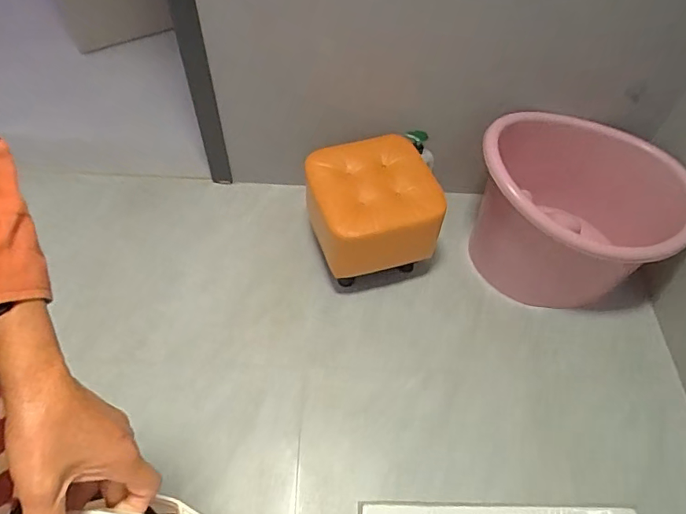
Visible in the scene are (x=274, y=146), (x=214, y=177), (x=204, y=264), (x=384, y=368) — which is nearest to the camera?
(x=384, y=368)

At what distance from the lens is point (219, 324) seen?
1.297 metres

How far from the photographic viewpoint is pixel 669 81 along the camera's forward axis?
1.382 metres

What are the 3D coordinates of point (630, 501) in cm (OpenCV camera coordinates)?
(65.7, 56.0, 112.1)

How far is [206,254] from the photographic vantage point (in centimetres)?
143.6

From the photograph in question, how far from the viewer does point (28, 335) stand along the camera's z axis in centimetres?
30.1

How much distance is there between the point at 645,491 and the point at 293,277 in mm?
1003

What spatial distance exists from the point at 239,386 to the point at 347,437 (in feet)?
0.958

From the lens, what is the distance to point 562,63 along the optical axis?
1351mm

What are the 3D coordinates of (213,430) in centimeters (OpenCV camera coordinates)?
(-30.0, 40.2, 113.8)

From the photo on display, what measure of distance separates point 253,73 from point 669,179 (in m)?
1.190

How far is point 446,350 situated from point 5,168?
1.146 metres

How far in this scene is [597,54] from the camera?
1.302 m

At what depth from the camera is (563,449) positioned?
1.197 m

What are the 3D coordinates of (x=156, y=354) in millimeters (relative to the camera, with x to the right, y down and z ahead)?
(-468, 245, 1228)

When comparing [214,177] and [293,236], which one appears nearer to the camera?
[293,236]

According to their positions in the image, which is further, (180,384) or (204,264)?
(204,264)

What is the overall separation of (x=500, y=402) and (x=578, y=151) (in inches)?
27.08

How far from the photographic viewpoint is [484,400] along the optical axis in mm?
1244

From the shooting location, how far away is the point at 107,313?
126.0 cm

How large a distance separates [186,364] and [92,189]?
71.5cm

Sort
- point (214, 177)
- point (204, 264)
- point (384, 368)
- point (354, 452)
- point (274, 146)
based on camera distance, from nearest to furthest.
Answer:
point (354, 452) < point (384, 368) < point (204, 264) < point (214, 177) < point (274, 146)

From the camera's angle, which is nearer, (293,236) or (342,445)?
(342,445)
